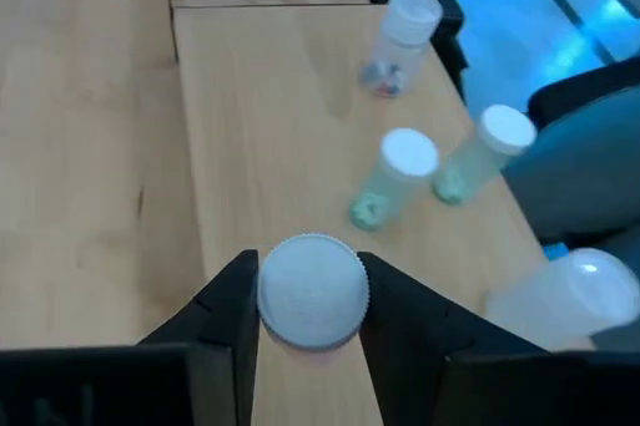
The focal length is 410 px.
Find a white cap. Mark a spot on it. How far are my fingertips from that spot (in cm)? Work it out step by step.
Where the fingertips would meet: at (310, 276), depth ≈ 11.0 cm
White cap: at (507, 128), depth ≈ 19.8 cm
Ahead = object depth - fingertip depth = 19.8 - 11.0 = 8.8 cm
Right of the fingertips ≈ 10.5 cm
Down from the fingertips ≈ -5.7 cm
Distance = √(ahead² + right² + down²) = √(8.8² + 10.5² + (-5.7)²) = 14.8 cm
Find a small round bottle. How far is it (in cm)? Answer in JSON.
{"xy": [414, 10], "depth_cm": 23.7}
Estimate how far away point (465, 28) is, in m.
1.675
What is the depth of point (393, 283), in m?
0.085
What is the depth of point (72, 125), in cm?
29.4
